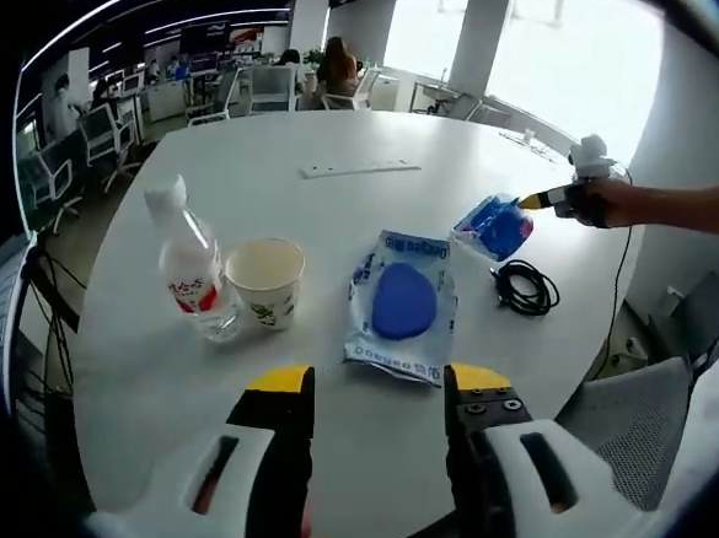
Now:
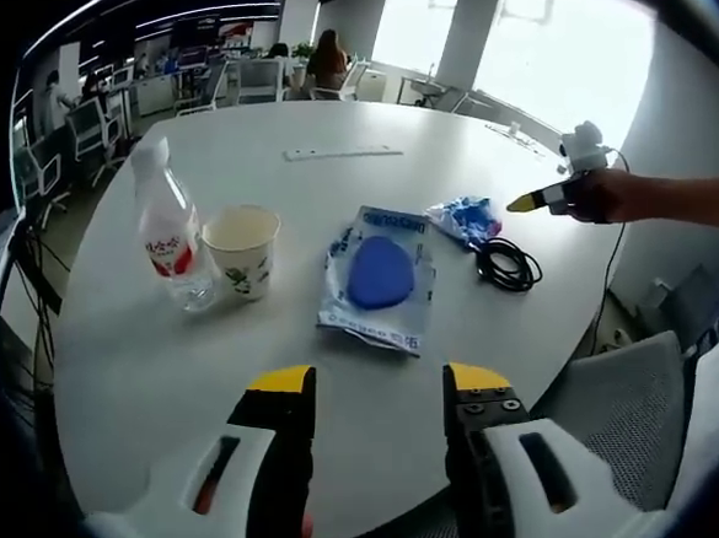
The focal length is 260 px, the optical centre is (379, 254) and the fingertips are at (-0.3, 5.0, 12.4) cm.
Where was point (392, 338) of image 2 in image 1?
[416, 370]
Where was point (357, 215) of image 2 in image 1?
[378, 240]
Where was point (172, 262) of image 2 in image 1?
[197, 300]
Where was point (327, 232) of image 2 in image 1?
[349, 258]
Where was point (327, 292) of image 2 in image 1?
[352, 325]
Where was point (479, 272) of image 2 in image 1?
[499, 297]
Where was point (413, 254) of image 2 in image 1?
[435, 282]
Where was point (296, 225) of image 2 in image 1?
[318, 250]
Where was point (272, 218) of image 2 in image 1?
[295, 252]
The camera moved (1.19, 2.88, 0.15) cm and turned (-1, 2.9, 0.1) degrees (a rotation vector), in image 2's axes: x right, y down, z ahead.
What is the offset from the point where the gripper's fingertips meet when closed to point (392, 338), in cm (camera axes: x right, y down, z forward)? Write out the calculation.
Match in image 1: (416, 370)
Lens distortion: too large to triangulate
Depth by eye ~ 22.9 cm
Right of the camera ~ 1.2 cm
Down from the camera ~ 7.7 cm
From the fingertips = (right, down, depth) - fingertips = (1.2, 7.7, 22.9) - (-0.3, 5.0, 12.4) = (1.5, 2.7, 10.5) cm
Would closing now pinch that exact spot? no
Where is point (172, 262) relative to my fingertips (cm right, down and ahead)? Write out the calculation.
Match in image 1: (197, 300)
Lens distortion: too large to triangulate
Depth by eye ~ 16.1 cm
Right of the camera ~ -16.8 cm
Down from the camera ~ 0.6 cm
From the fingertips = (right, down, depth) - fingertips = (-16.8, 0.6, 16.1) - (-0.3, 5.0, 12.4) = (-16.5, -4.4, 3.7) cm
Would closing now pinch that exact spot? no
